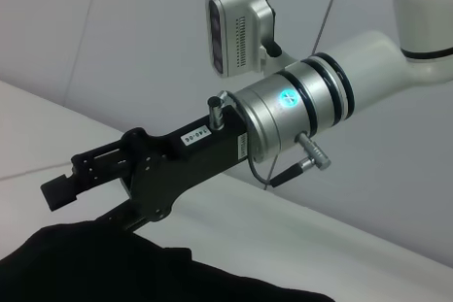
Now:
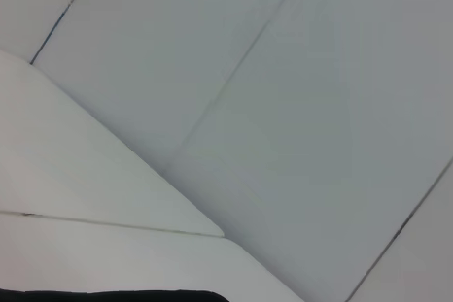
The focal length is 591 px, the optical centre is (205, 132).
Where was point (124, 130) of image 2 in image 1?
[8, 72]
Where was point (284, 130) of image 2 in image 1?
[167, 22]
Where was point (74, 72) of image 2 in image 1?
out of view
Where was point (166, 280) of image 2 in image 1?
[89, 209]
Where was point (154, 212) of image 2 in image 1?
[61, 146]
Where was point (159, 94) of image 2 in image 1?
[30, 24]
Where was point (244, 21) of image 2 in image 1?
out of view
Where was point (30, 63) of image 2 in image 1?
out of view
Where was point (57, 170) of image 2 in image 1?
out of view
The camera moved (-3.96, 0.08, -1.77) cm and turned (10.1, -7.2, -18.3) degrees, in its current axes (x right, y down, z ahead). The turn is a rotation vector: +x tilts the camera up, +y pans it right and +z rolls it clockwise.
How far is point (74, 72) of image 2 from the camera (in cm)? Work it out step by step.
Match in image 1: out of view, so can't triangulate
Depth ≈ 114.1 cm
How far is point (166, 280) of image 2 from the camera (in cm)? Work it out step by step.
Match in image 1: (89, 209)
Lens distortion: small
Without the rotation = (89, 209) rotated by (-10.1, 7.2, 18.3) degrees = (126, 284)
Parallax in x = 126 - 166 = -40 px
Pixels from centre = 126 - 205 = -79 px
Depth = (focal length * move right - pixels from centre * move ahead) / parallax = (591 * (-3.96) - (-79) * (-1.77)) / (-40) = (-2340.36 - 139.83) / (-40) = -2480.19 / (-40) = 62.0 cm
